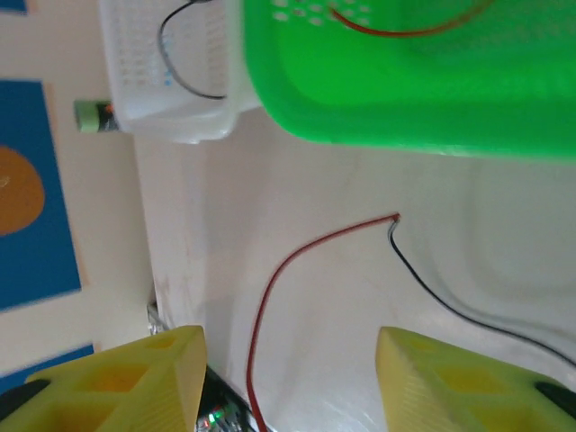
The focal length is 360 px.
To line the hand up with the green plastic basket at (482, 87), how far left or right, and how far up or down?
Answer: The move is 100 mm to the right and 50 mm up.
How far apart are the fingertips and the white basket at (153, 105)?
Answer: Looks like 373 mm.
Depth to the green plastic basket at (482, 87), please.
Answer: I'd estimate 182 mm.
